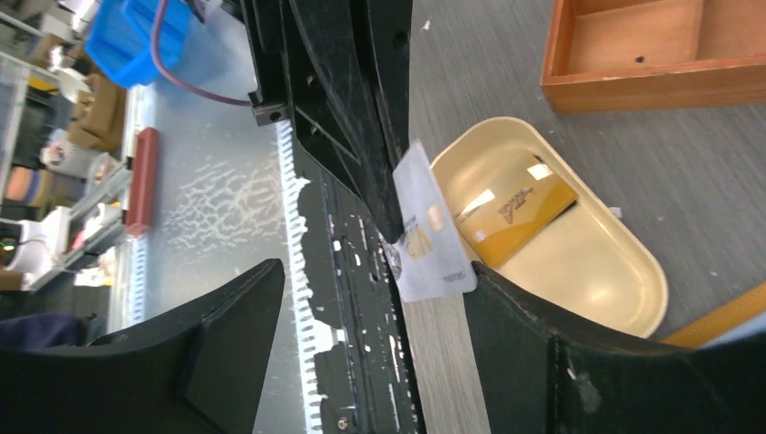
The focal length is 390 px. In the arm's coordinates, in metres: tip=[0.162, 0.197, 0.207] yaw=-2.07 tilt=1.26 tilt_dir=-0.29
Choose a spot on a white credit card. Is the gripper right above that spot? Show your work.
White credit card: pixel (429, 262)
Going straight down, the gripper lands at: (406, 280)
Offset right in the image ≈ 0.018 m
Offset up in the image ≈ 0.003 m
Image right, in the arm's axes = (cos(yaw), sin(yaw)) = (cos(-2.07), sin(-2.07)) = (-0.479, -0.878)
Image up, in the arm's axes = (-sin(yaw), cos(yaw)) = (0.878, -0.479)
Move = offset right × image right + offset up × image up = 0.018 × (-0.479, -0.878) + 0.003 × (0.878, -0.479) = (-0.006, -0.017) m
New position = tip + move = (0.162, 0.197) + (-0.006, -0.017) = (0.156, 0.180) m
Length of the move = √((-0.006)² + (-0.017)²) = 0.018 m
Lined up (within 0.02 m)? 0.018 < 0.02, so yes
